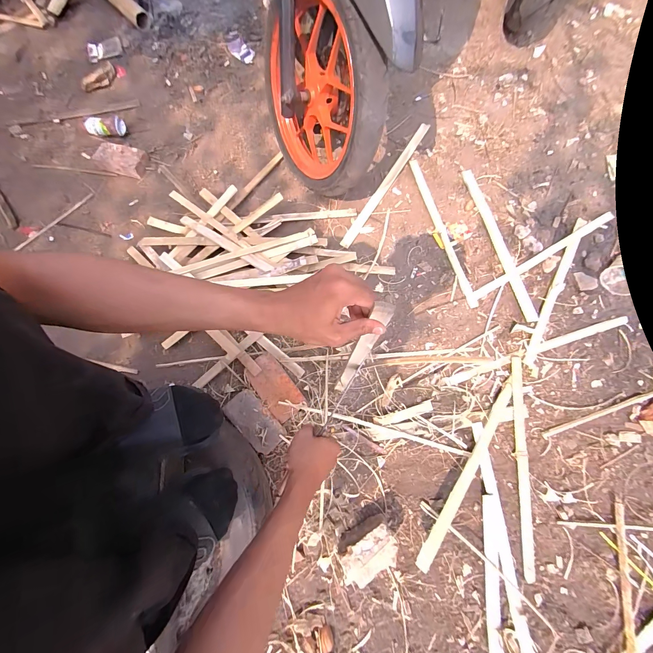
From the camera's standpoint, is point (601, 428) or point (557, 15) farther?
point (557, 15)

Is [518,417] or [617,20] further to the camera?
[617,20]

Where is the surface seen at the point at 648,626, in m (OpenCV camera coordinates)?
(0.703, 0.655, 0.646)

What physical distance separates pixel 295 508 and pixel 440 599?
1.795ft

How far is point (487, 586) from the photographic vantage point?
2.163 ft

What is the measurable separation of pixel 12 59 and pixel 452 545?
7.200 feet

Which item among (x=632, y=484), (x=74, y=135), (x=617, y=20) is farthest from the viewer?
(x=617, y=20)

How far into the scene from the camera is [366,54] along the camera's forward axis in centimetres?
58.5

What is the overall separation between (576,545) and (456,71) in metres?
1.536

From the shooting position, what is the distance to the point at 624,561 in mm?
683

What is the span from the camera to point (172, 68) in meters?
1.084

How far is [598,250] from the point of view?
904 millimetres

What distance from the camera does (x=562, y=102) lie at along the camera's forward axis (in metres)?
1.083

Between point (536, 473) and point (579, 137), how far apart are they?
44.96 inches

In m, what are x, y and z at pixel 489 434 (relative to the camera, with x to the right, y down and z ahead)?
(0.405, 0.267, 0.733)

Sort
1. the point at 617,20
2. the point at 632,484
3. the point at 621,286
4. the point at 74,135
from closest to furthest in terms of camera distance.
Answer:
the point at 632,484 → the point at 621,286 → the point at 74,135 → the point at 617,20

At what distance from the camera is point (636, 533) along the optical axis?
0.701m

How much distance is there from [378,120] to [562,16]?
1351 millimetres

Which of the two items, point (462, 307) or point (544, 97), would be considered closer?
point (462, 307)

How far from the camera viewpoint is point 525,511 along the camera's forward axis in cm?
70.9

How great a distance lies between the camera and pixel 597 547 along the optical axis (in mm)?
695

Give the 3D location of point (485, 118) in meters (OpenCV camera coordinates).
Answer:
(0.561, -0.732, 1.043)

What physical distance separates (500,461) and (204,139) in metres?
1.348
